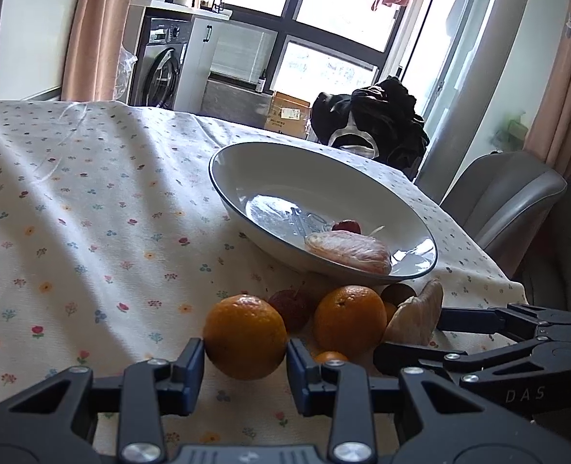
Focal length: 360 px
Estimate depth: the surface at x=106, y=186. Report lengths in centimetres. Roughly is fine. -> 27 centimetres
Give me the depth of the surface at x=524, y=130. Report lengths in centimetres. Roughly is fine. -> 115 centimetres
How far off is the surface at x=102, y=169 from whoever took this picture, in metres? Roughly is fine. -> 0.29 metres
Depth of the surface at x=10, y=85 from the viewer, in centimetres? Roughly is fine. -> 69 centimetres
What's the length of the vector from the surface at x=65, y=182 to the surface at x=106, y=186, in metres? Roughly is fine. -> 0.04 metres
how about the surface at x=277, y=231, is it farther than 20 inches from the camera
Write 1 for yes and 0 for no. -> 0
